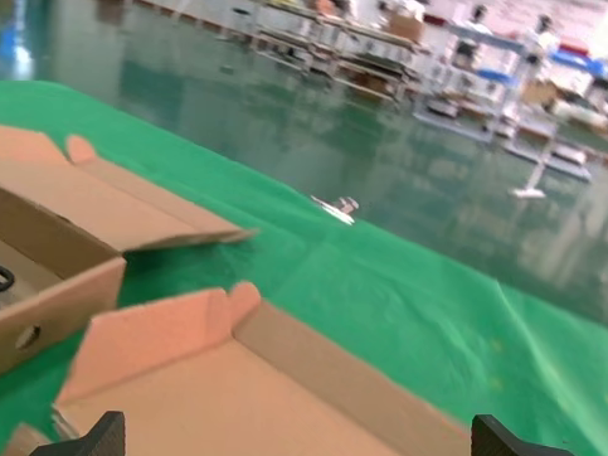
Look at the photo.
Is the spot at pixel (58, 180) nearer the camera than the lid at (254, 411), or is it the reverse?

the lid at (254, 411)

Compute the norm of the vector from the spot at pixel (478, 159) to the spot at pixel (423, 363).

3.598m

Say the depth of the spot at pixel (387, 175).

3.024m

